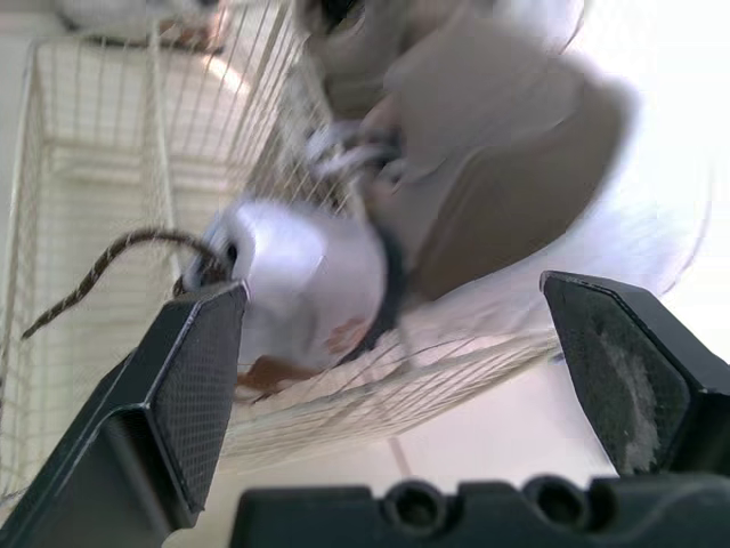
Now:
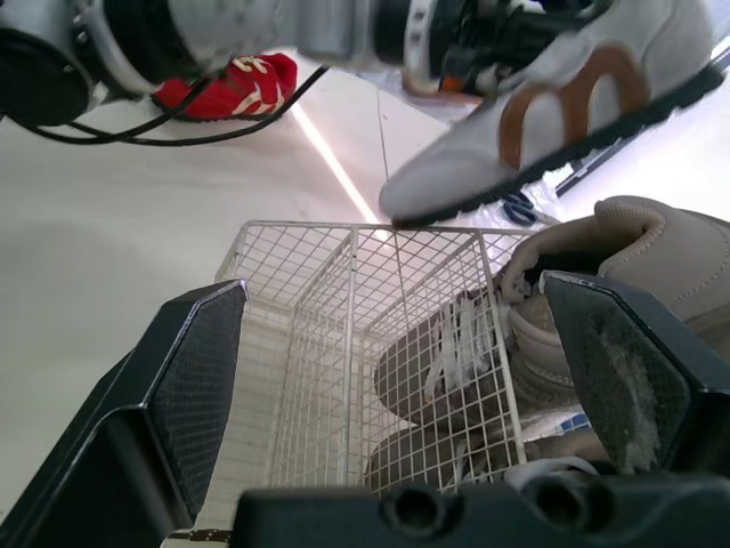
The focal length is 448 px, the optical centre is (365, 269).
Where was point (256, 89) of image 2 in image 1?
out of view
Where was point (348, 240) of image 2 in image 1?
[151, 40]
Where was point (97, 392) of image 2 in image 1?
on the gripper
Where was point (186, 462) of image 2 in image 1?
on the gripper
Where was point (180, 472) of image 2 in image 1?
on the gripper
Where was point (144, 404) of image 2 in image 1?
on the gripper
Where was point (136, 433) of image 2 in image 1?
on the gripper
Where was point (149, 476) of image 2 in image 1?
on the gripper
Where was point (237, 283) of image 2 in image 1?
on the gripper
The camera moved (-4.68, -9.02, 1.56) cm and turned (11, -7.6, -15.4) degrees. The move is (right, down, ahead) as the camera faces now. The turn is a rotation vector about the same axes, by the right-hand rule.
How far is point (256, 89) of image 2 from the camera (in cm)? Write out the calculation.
In image 1: out of view, so can't triangulate
Depth by eye ≈ 47.0 cm
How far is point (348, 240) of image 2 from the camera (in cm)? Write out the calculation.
In image 1: (151, 40)
Lens distortion: small
Without the rotation = (151, 40) rotated by (-11, 7.6, 15.4) degrees = (282, 112)
Disparity in y = 112 − 240 = -128 px
Pixels from centre = 112 − 269 = -157 px
Depth = (focal length × move down − pixels from centre × move ahead) ÷ disparity = (448 × (-9.02) − (-157) × 1.56) ÷ (-128) = (-4040.96 − (-244.92)) ÷ (-128) = -3796.04 ÷ (-128) = 29.7 cm
